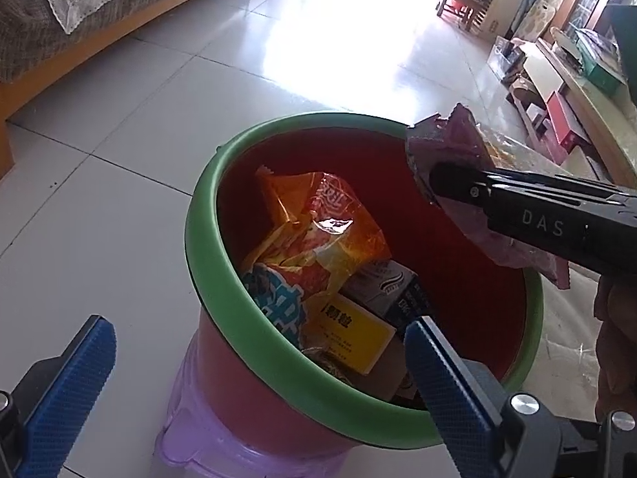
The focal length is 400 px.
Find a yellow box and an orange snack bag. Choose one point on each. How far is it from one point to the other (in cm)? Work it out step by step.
Yellow box: at (351, 333), depth ≈ 25.3 cm
Orange snack bag: at (323, 237), depth ≈ 22.8 cm
Difference in the image plane ≈ 7.1 cm
Depth difference = 25.3 − 22.8 = 2.5 cm
Straight-line distance = √(difference in the image plane² + depth difference²) = √(7.1² + 2.5²) = 7.5 cm
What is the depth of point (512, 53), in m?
1.87
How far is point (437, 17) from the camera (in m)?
2.63
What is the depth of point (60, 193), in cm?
76.5
